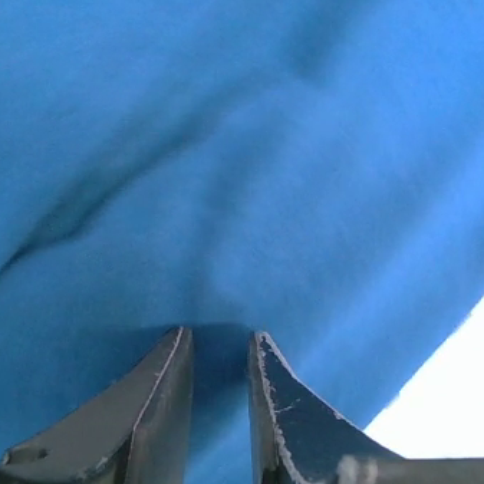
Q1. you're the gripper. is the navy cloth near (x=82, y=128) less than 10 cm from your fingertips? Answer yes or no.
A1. Yes

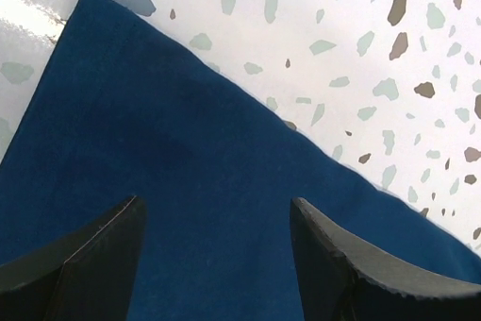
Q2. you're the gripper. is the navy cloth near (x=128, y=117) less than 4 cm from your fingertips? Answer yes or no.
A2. No

